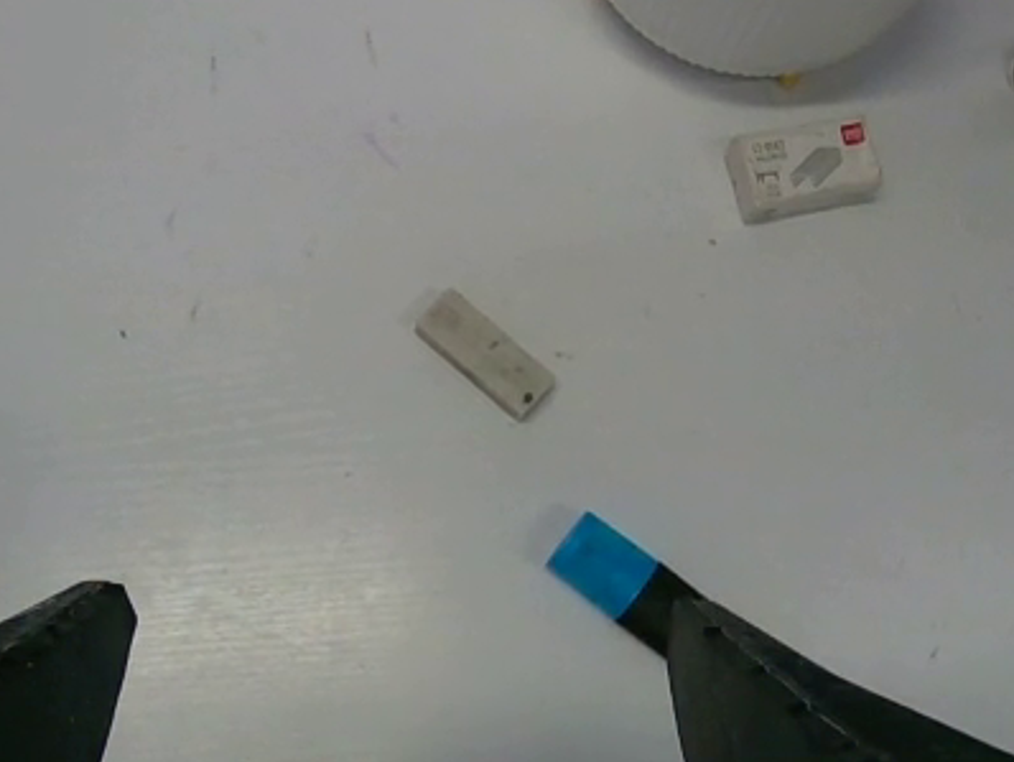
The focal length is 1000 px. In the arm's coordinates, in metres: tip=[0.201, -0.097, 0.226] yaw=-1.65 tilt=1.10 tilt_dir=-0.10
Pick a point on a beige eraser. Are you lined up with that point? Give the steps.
Beige eraser: pixel (485, 355)
Going straight down, the gripper lands at: (385, 674)
Offset right in the picture ≈ 0.035 m
Offset up in the picture ≈ 0.117 m
Picture right, in the arm's axes = (cos(yaw), sin(yaw)) = (cos(-1.65), sin(-1.65)) = (-0.079, -0.997)
Picture up, in the arm's axes = (-sin(yaw), cos(yaw)) = (0.997, -0.079)
Move = offset right × picture right + offset up × picture up = 0.035 × (-0.079, -0.997) + 0.117 × (0.997, -0.079) = (0.114, -0.044) m
Goal = tip + move = (0.201, -0.097) + (0.114, -0.044) = (0.315, -0.141) m
Distance to move = √(0.114² + (-0.044)²) = 0.122 m
Lined up (within 0.02 m)? 0.122 ≥ 0.02, so no
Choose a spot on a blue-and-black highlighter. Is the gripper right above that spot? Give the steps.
Blue-and-black highlighter: pixel (599, 561)
Going straight down, the gripper lands at: (385, 674)
Offset right in the picture ≈ 0.076 m
Offset up in the picture ≈ 0.039 m
Picture right, in the arm's axes = (cos(yaw), sin(yaw)) = (cos(-1.65), sin(-1.65)) = (-0.079, -0.997)
Picture up, in the arm's axes = (-sin(yaw), cos(yaw)) = (0.997, -0.079)
Move = offset right × picture right + offset up × picture up = 0.076 × (-0.079, -0.997) + 0.039 × (0.997, -0.079) = (0.033, -0.079) m
Goal = tip + move = (0.201, -0.097) + (0.033, -0.079) = (0.234, -0.176) m
Distance to move = √(0.033² + (-0.079)²) = 0.086 m
Lined up (within 0.02 m)? 0.086 ≥ 0.02, so no
